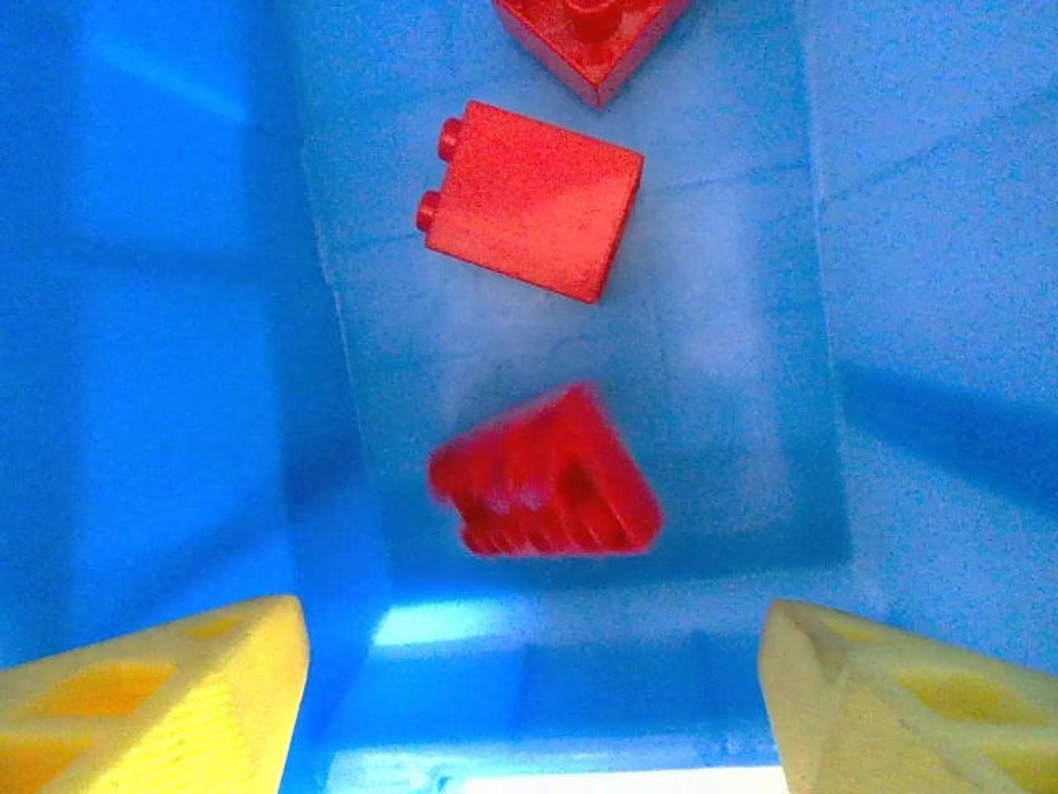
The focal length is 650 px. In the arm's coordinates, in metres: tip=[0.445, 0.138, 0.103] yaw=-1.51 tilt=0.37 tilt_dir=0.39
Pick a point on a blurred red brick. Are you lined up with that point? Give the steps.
Blurred red brick: at (546, 475)
Spot straight below the gripper: (557, 542)
Error right in the picture ~ -0.002 m
Error up in the picture ~ 0.015 m
Picture right, in the arm's axes = (cos(yaw), sin(yaw)) = (cos(-1.51), sin(-1.51)) = (0.061, -0.998)
Picture up, in the arm's axes = (-sin(yaw), cos(yaw)) = (0.998, 0.061)
Move = error right * picture right + error up * picture up = -0.002 * (0.061, -0.998) + 0.015 * (0.998, 0.061) = (0.015, 0.003) m
Target = tip + move = (0.445, 0.138) + (0.015, 0.003) = (0.460, 0.141) m
Distance to move = sqrt(0.015**2 + 0.003**2) = 0.015 m
Lined up (within 0.02 m)? 0.015 < 0.02, so yes
